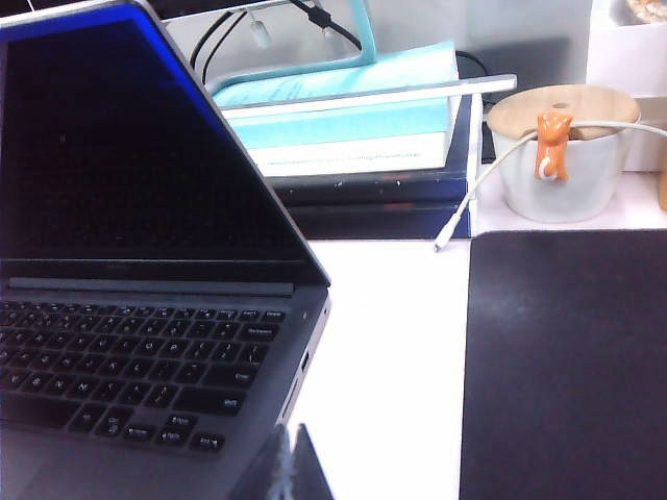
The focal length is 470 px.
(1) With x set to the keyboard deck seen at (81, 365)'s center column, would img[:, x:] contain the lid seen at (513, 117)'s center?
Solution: yes
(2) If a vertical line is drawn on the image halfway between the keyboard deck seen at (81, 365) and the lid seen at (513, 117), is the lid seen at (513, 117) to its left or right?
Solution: right
